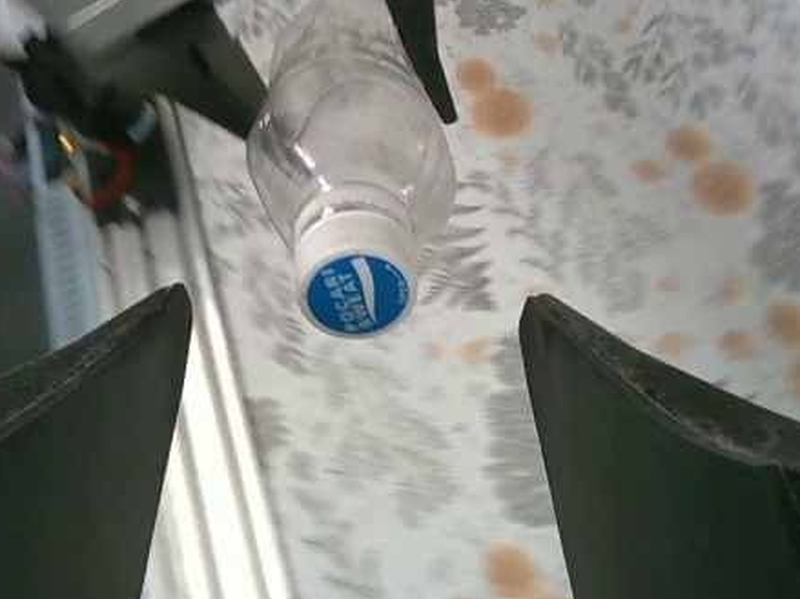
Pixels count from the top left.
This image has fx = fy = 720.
### What advance is still needed to bring the fingertips level with the small white round plastic cap at pixel 352,255? (Unit: m) Format: JSON
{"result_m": 0.018}

